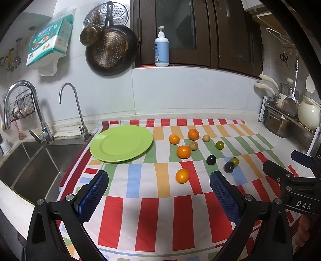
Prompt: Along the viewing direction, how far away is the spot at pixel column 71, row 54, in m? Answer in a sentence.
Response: Relative to the camera, the spot at pixel column 71, row 54 sits at a depth of 0.36 meters.

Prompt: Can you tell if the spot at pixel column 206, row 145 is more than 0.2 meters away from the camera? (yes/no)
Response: yes

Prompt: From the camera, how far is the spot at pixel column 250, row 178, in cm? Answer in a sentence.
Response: The depth of the spot at pixel column 250, row 178 is 25 centimeters.

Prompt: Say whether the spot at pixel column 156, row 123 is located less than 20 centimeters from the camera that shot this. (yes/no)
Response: no

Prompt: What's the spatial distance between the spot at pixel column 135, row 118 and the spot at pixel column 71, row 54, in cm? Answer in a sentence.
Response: A string stretched from the spot at pixel column 135, row 118 to the spot at pixel column 71, row 54 would measure 45 centimeters.

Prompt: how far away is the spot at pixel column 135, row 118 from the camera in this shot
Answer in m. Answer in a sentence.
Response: The spot at pixel column 135, row 118 appears at a camera distance of 0.54 meters.

